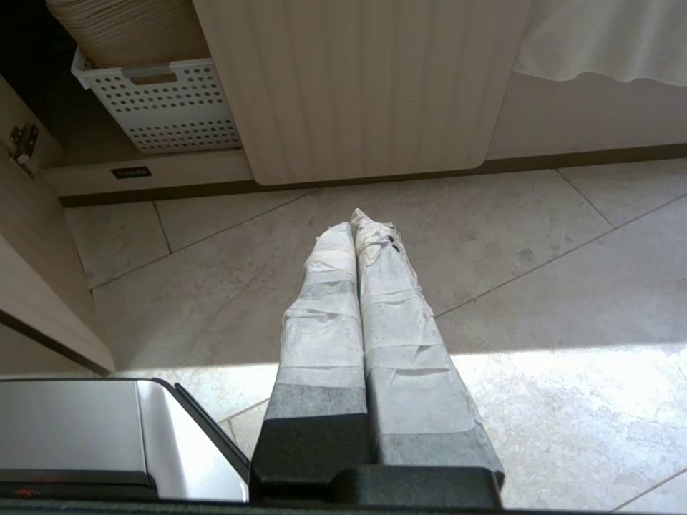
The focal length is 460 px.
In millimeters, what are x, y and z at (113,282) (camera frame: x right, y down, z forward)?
(-433, 46, 843)

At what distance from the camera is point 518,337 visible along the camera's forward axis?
2.423 feet

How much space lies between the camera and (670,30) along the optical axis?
636mm

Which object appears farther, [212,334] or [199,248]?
[199,248]

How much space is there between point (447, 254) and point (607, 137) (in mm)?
343

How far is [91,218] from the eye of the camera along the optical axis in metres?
0.918

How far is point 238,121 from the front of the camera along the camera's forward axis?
72.4 cm

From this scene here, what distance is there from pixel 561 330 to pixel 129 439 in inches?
24.88

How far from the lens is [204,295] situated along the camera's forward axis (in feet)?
2.677

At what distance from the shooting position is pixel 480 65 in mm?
656

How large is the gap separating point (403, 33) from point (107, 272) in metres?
0.668

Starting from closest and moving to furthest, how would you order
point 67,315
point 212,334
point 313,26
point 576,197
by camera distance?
1. point 313,26
2. point 67,315
3. point 212,334
4. point 576,197

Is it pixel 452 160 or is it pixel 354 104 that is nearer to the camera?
pixel 354 104

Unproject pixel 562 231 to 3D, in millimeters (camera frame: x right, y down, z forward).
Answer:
(386, -46, 829)

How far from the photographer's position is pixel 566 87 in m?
0.716

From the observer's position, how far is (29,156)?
2.591 ft

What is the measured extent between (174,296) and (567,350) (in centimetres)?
66.2

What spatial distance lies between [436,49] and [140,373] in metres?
0.676

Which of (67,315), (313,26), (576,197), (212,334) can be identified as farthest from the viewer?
(576,197)

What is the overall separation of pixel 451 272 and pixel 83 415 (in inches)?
23.06

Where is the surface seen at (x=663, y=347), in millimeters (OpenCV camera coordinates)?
(486, 138, 720)

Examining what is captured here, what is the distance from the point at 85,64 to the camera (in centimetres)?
73.3

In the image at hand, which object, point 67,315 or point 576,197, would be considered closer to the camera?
point 67,315
